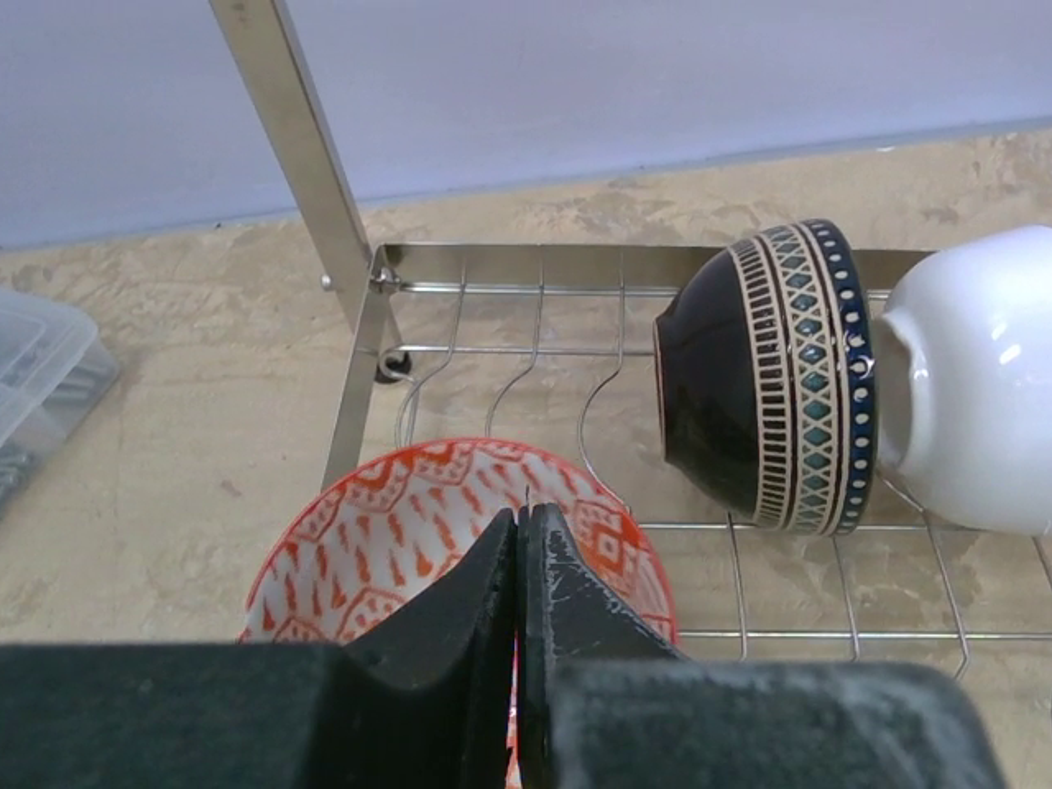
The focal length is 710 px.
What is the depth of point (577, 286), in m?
0.329
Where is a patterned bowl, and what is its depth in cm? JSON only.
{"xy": [763, 346], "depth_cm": 21.0}
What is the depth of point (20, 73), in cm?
37.3
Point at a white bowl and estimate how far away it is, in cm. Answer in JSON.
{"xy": [1010, 411], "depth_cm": 21.3}
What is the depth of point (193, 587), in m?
0.302
